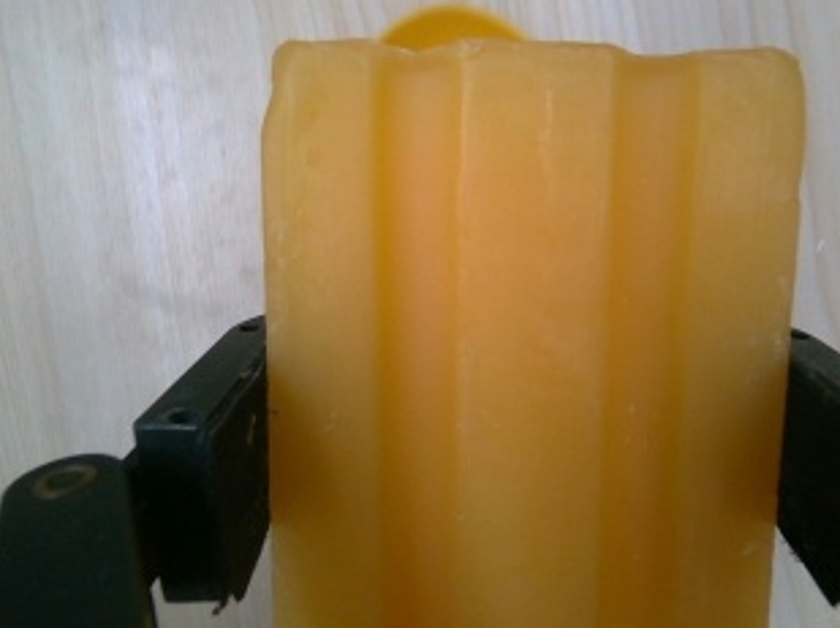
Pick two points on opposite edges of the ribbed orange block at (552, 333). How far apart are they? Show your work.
Real size ≈ 6.7 cm
Edge pixels: (267, 333), (786, 333)
Apparent size = 786 − 267 = 519 px
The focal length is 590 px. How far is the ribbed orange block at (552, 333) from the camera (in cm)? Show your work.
Distance from the camera = focal length × real size / apparent size = 590 × 6.7 / 519 = 7.6 cm
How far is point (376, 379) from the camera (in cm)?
7.4
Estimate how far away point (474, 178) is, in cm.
6.9
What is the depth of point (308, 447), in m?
0.08
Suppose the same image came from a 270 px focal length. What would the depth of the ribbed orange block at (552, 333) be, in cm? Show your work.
Distance from the camera = focal length × real size / apparent size = 270 × 6.7 / 519 = 3.5 cm
